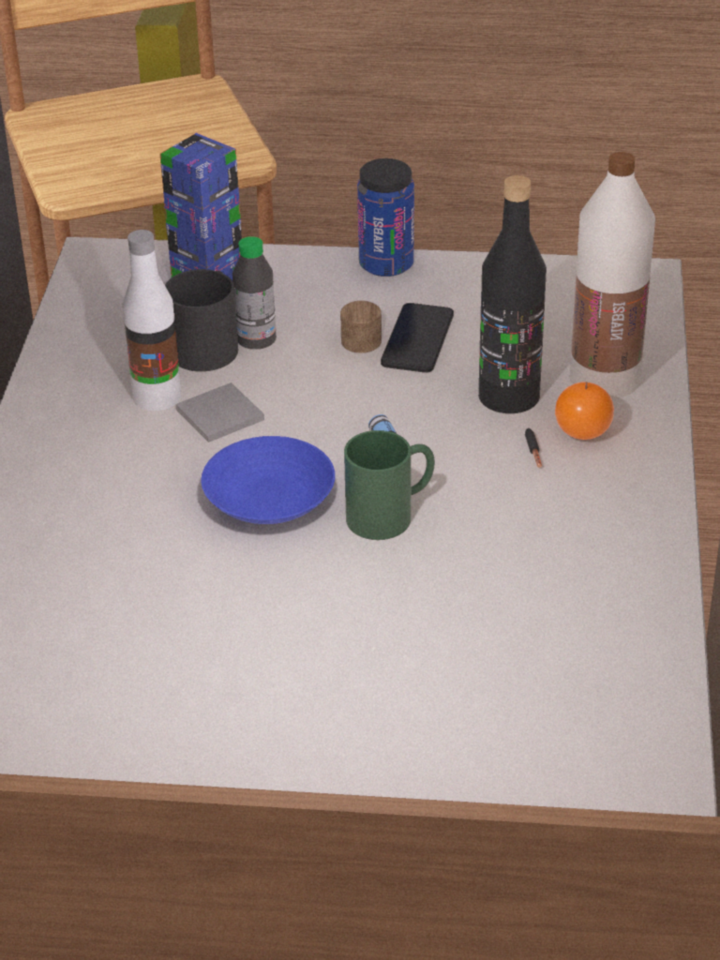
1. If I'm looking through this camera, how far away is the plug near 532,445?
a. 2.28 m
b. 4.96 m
a. 2.28 m
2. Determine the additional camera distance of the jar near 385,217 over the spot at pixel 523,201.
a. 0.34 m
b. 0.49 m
a. 0.34 m
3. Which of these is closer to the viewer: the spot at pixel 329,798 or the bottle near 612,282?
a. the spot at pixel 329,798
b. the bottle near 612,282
a. the spot at pixel 329,798
